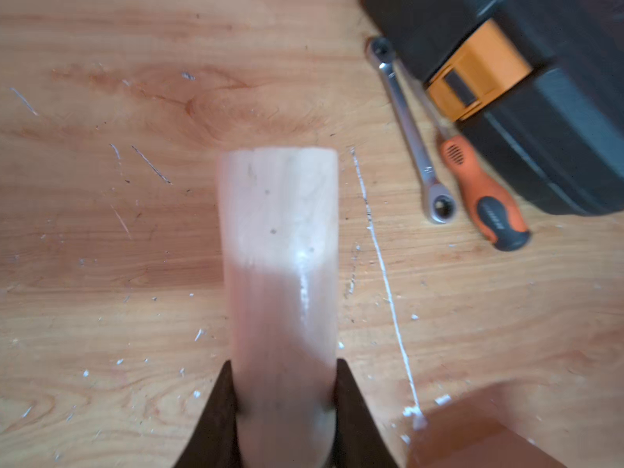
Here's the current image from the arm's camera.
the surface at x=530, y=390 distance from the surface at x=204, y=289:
23 cm
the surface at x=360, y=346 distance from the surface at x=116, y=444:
15 cm
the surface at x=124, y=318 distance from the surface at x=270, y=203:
14 cm
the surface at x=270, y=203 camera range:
7 cm
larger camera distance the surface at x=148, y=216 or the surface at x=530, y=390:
the surface at x=530, y=390
